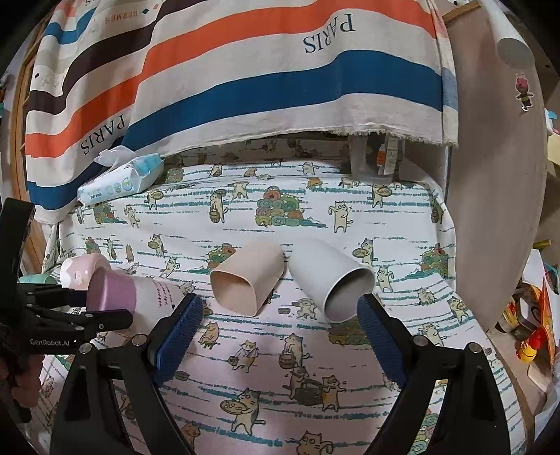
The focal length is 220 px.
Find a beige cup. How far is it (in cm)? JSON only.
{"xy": [251, 274], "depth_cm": 25.8}
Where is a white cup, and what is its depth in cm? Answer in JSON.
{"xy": [333, 280], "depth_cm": 23.2}
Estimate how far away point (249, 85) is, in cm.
28.5
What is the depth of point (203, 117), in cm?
32.9
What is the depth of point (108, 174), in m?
0.322
